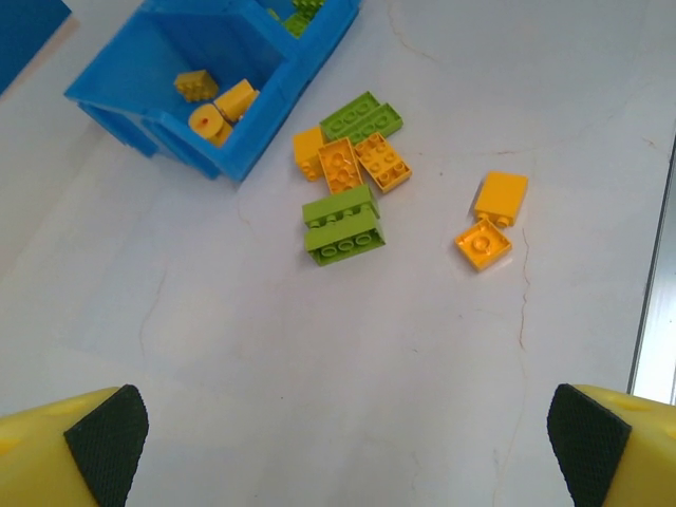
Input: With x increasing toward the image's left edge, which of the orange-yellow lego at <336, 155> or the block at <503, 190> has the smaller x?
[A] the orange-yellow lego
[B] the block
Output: B
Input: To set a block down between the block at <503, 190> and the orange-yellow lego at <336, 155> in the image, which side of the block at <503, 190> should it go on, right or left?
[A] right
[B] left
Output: B
